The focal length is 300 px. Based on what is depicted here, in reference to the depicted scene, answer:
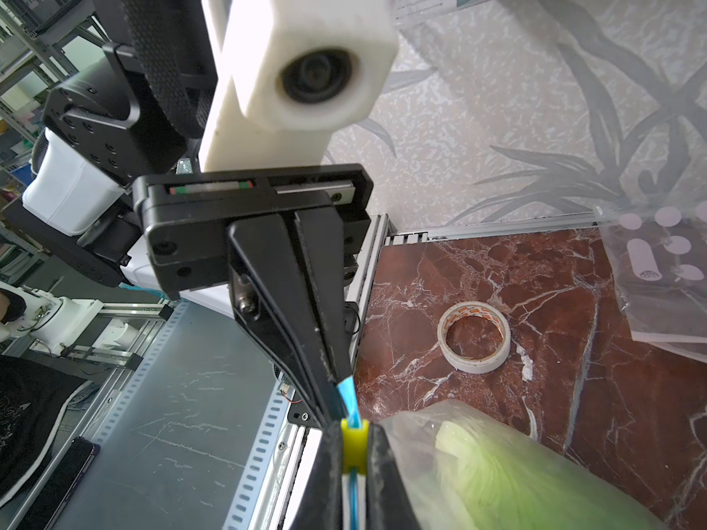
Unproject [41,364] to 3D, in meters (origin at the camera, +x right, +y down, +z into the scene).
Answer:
(-0.876, 0.260, 0.823)

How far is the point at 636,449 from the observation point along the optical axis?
0.300 metres

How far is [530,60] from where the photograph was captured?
0.404m

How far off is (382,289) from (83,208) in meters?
0.413

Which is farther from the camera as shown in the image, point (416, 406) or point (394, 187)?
point (394, 187)

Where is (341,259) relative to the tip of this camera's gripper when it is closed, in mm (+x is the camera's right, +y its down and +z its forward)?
(-5, -53, 29)

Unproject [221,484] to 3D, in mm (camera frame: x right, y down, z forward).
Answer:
(-192, 296, 427)

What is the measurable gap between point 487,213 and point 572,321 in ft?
0.858

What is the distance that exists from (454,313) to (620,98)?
0.353m

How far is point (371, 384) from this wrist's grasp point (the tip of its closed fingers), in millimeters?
365

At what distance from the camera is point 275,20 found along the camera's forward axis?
0.063 m

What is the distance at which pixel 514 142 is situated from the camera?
19.17 inches

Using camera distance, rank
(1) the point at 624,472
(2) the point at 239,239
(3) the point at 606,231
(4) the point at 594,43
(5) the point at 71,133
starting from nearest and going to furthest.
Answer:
(2) the point at 239,239
(5) the point at 71,133
(1) the point at 624,472
(4) the point at 594,43
(3) the point at 606,231

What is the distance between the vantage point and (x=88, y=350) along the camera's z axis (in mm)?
722

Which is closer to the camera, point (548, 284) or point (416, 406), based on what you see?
point (416, 406)

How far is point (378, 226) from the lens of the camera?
647 millimetres

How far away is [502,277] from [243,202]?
449 mm

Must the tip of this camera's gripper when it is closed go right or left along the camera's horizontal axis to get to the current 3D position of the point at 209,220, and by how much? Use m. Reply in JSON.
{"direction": "left", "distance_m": 0.052}

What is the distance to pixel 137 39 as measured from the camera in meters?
0.132

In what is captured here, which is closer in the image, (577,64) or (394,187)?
(577,64)

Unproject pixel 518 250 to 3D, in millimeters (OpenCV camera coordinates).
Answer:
(269, -22, 487)

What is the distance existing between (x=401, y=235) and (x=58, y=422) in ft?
3.015

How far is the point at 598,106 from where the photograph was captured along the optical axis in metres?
0.423

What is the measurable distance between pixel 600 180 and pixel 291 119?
596 mm

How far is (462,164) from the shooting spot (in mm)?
535

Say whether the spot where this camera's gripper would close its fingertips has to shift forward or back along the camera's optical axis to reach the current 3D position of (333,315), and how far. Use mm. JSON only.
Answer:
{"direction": "forward", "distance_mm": 20}

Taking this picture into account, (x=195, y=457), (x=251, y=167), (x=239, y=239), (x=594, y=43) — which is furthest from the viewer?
(x=195, y=457)
